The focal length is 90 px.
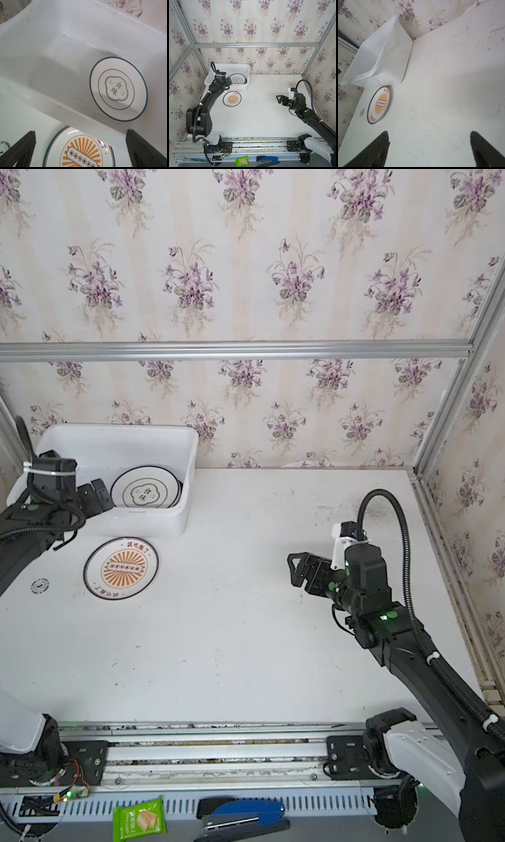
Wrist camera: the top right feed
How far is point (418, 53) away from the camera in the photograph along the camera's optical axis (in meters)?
0.480

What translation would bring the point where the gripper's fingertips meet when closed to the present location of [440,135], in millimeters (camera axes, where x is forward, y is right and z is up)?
(158, 47, -84)

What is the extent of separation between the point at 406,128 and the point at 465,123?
7.98 inches

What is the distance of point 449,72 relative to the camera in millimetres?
315

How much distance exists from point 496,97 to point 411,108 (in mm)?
267

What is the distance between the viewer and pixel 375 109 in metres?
0.509

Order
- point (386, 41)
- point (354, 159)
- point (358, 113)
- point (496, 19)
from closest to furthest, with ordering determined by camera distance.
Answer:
point (354, 159) < point (496, 19) < point (386, 41) < point (358, 113)

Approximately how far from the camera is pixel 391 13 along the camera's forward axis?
511 millimetres

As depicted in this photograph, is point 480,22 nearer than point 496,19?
No

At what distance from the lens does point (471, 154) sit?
19.6cm

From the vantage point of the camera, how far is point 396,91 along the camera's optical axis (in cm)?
46.3

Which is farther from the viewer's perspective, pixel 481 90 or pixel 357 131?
pixel 357 131

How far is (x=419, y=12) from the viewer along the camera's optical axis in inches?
18.44

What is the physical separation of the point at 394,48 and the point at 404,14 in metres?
0.213

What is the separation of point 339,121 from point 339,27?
1.959 ft

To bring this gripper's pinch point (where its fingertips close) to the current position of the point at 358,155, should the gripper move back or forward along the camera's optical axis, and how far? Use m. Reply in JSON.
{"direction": "back", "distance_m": 0.028}

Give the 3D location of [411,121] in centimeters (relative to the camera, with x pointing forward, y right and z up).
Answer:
(33.0, -3.1, -12.4)

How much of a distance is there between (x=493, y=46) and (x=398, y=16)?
1.370 feet

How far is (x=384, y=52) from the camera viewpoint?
370mm

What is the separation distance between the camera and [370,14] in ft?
1.802

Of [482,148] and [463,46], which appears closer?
[482,148]

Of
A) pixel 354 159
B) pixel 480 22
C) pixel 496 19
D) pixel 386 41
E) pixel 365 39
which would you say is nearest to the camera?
pixel 354 159

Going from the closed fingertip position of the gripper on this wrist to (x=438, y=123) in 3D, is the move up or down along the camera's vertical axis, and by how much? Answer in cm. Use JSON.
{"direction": "down", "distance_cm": 5.9}

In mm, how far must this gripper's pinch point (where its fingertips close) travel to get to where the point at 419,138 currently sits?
223

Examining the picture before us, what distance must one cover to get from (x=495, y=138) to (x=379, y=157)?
0.216 m

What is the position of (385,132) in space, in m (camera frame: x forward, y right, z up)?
(0.095, -0.035, -0.045)

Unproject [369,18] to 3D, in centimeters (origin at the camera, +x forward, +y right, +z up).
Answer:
(57.2, -30.4, 35.9)
